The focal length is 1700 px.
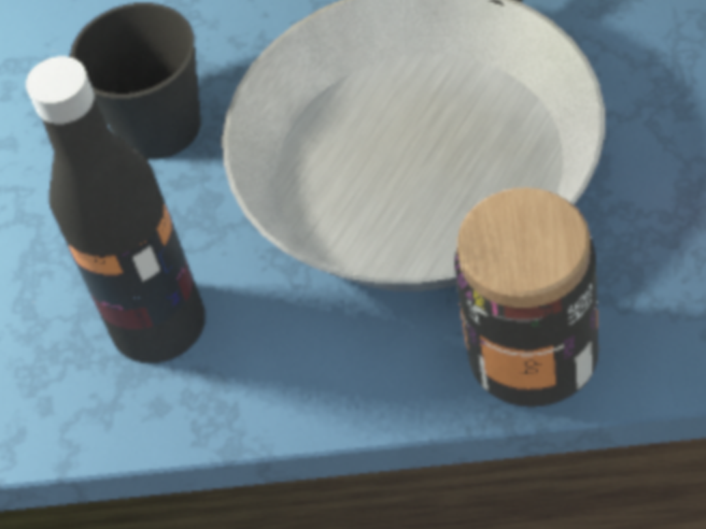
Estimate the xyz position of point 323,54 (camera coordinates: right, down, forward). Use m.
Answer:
(-0.019, -0.140, 1.134)

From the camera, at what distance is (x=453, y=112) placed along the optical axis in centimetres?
111.5

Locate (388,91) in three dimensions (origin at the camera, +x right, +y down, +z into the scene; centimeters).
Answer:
(2.4, -11.6, 113.2)

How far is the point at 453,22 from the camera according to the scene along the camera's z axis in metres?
1.132

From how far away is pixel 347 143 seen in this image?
1.112 m

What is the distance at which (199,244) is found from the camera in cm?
108.7

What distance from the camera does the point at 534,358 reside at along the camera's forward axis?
93.6 cm

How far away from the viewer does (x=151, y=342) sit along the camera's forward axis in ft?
3.349

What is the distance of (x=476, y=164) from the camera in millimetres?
1088

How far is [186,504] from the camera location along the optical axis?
1.735m

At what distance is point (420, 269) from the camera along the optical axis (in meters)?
1.048
